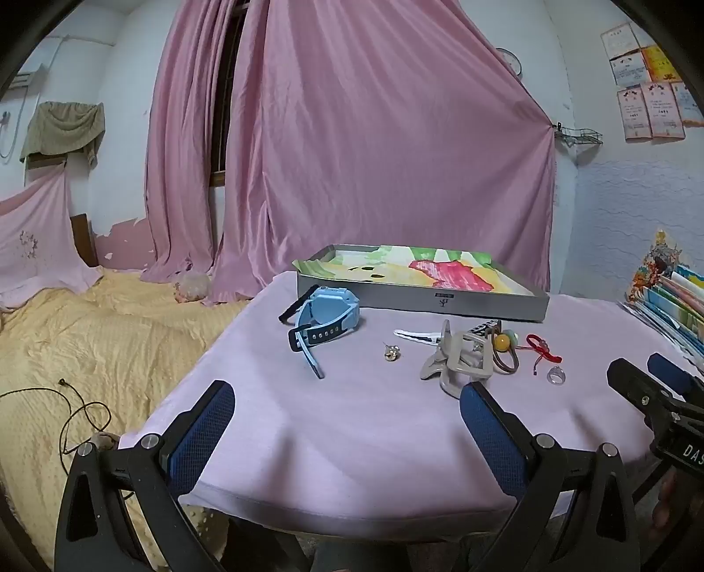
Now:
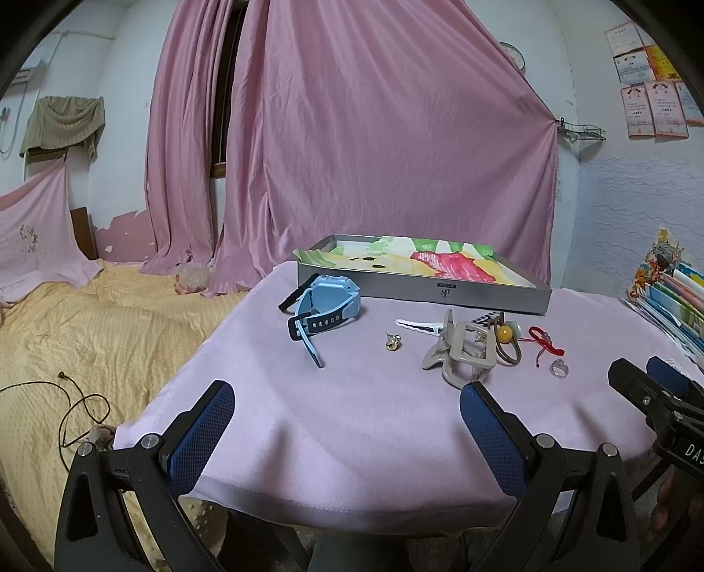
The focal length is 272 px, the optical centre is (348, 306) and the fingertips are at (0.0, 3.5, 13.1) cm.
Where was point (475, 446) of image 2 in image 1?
[476, 447]
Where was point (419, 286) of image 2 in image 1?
[417, 296]
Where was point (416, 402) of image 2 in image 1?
[415, 412]
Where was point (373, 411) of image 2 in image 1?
[373, 420]
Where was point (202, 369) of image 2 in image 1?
[203, 379]
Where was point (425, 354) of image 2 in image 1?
[423, 364]
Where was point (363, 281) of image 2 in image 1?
[362, 292]
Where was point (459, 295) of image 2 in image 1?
[456, 304]
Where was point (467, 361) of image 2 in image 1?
[464, 371]
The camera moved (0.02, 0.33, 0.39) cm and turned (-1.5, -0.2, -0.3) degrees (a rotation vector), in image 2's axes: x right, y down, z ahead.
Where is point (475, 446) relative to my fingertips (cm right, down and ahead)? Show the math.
Same point in image 1: (476, 447)
Lens distortion: too large to triangulate
Estimated depth ≈ 13.7 cm
Right of the camera ≈ 7.8 cm
Down from the camera ≈ 8.6 cm
Offset = (right, down, depth) - fingertips = (7.8, 8.6, 13.7) - (0.0, 3.5, 13.1) = (7.8, 5.1, 0.6) cm
Between the fingers? no
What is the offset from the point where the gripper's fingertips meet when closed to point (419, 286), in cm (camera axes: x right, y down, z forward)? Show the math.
Same point in image 1: (417, 296)
Lens distortion: small
With the camera's turn undone = (417, 296) rotated by (1.5, 0.2, 0.3) degrees = (418, 289)
Parallax in y = 289 - 286 = 3 px, too small to triangulate
Estimated depth ≈ 30.8 cm
Right of the camera ≈ 8.3 cm
Down from the camera ≈ -2.4 cm
Offset = (right, down, depth) - fingertips = (8.3, -2.4, 30.8) - (0.0, 3.5, 13.1) = (8.3, -5.9, 17.7) cm
Between the fingers? no
